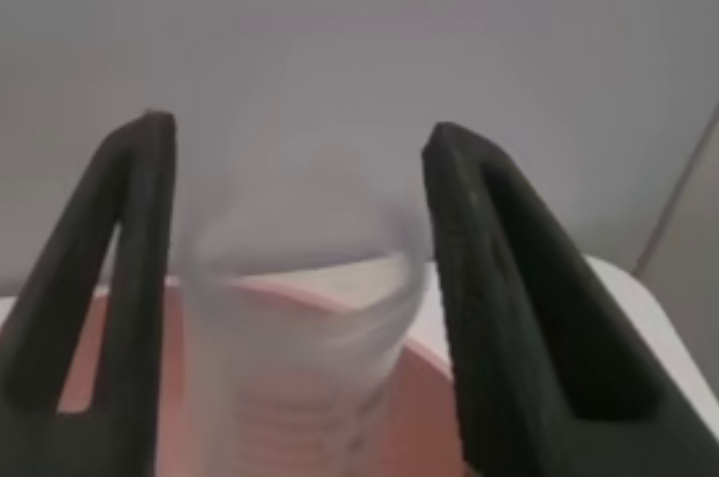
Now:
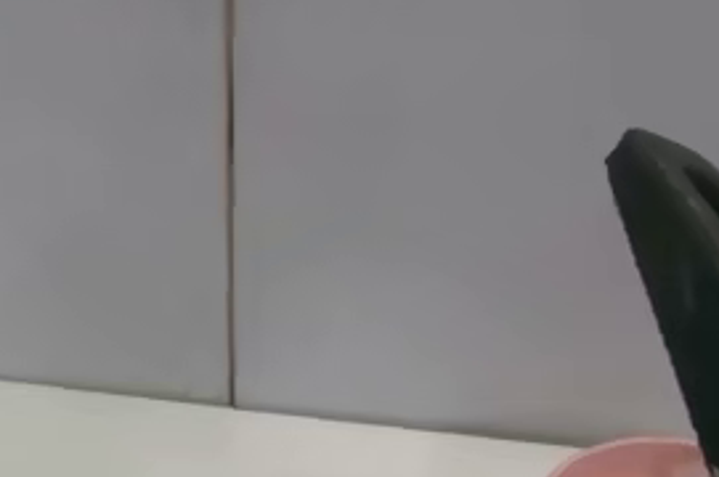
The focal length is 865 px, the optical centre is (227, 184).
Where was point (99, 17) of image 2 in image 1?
out of view
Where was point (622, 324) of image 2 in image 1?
[104, 74]
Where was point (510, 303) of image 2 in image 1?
out of view
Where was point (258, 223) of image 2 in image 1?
out of view
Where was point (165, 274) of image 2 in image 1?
out of view
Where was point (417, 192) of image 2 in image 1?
out of view
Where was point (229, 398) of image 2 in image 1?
out of view
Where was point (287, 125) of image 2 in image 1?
out of view
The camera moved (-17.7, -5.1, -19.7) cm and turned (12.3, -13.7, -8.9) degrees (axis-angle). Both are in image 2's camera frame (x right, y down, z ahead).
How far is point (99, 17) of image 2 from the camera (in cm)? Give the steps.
Same point in image 1: out of view, so can't triangulate
Depth ≈ 39.8 cm
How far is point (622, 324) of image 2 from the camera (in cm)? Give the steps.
Same point in image 1: (104, 74)
Lens distortion: small
Corrected for the turn = (104, 74) rotated by (-12.3, 13.7, 8.9) degrees = (316, 259)
Shift in x = 316 - 622 = -306 px
Pixels from centre = 316 - 227 = 89 px
Depth = (focal length · move right - pixels from centre · move ahead) / shift = (865 · (-17.7) - 89 · (-19.7)) / (-306) = (-15310.5 - (-1753.3)) / (-306) = -13557.2 / (-306) = 44.3 cm
